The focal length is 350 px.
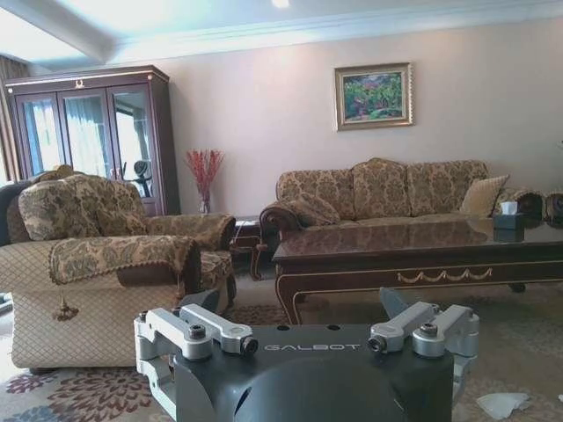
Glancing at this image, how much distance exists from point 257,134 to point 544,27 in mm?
3006

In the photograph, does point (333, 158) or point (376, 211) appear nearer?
point (376, 211)

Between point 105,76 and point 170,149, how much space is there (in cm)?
88.6

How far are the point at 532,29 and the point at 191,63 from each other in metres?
3.430

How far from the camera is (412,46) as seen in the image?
3.461 metres

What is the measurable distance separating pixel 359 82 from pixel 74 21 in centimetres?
276.7

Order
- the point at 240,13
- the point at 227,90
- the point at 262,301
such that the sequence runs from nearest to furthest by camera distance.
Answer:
the point at 262,301 → the point at 240,13 → the point at 227,90

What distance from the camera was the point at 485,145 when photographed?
349.7 centimetres

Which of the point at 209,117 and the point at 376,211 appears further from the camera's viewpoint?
the point at 209,117

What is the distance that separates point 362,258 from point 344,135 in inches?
87.37

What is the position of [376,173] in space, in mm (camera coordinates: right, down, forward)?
(907, -417, 3362)

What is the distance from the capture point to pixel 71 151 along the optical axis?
3464 millimetres

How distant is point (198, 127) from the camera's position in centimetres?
370.2

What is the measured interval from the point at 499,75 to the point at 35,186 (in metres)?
3.986

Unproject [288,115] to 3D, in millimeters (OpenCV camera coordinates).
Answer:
(58, -1058, 3625)

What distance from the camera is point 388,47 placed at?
11.420 ft

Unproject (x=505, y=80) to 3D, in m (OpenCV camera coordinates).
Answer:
(2.214, -1.362, 3.424)

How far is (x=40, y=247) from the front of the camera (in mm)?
1485

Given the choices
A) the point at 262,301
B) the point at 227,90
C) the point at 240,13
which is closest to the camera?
the point at 262,301

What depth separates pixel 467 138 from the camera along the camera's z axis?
3506 mm

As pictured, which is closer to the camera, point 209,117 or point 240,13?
point 240,13

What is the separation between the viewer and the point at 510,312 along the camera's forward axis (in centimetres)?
202.7

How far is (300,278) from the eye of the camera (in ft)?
5.631
